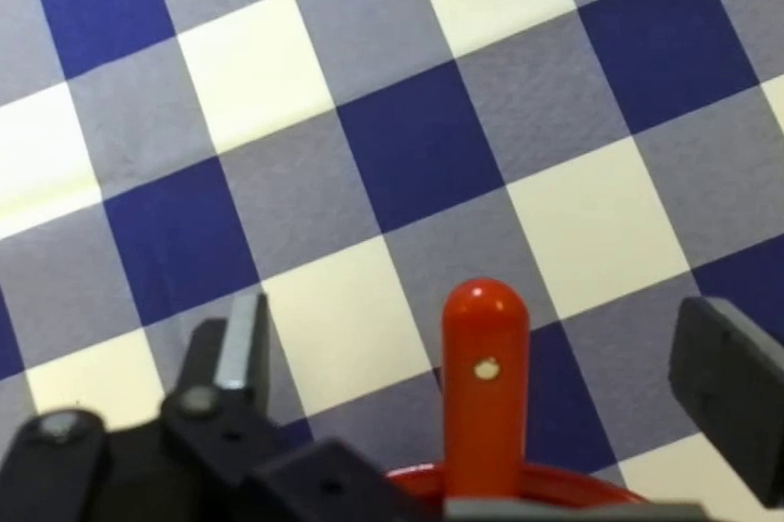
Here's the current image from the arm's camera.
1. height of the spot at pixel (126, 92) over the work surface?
approx. 0.0 centimetres
